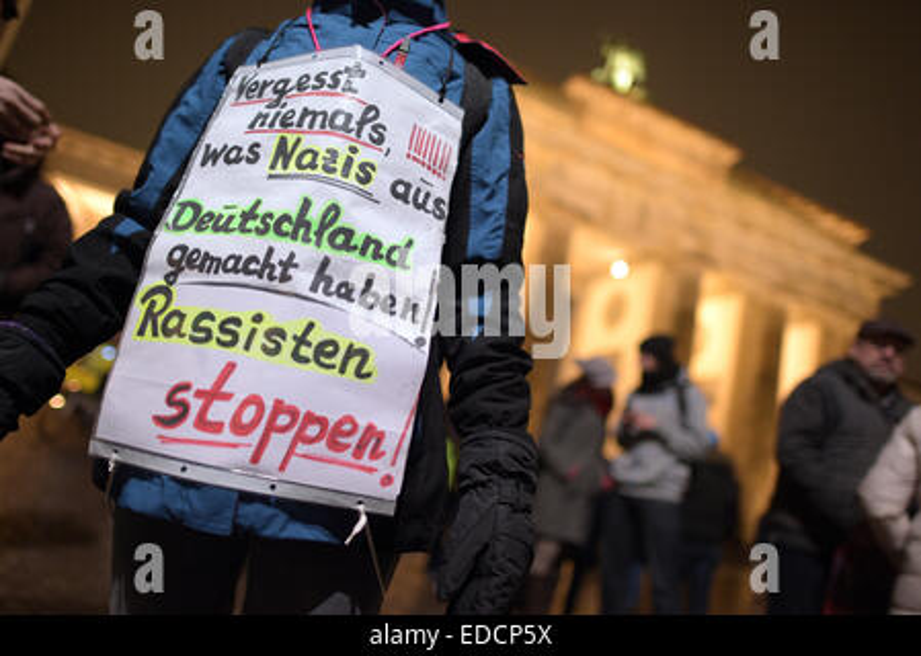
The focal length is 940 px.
the dark trousers located at (224,566) distance from viewpoint:
131 centimeters
the jacket sleeve located at (501,324) camera range:
137 centimeters
the protest sign located at (292,285) observed depth:
126 centimeters
point (485,531) camera range:
125 centimeters
the dark trousers located at (224,566) to the protest sign located at (292,285) straight line:
40 centimeters
depth reading for point (222,208):
133 centimeters
the black glove located at (489,525) z-depth:
125 centimeters
point (124,273)–the jacket sleeve located at (501,324) distance:
55 centimeters
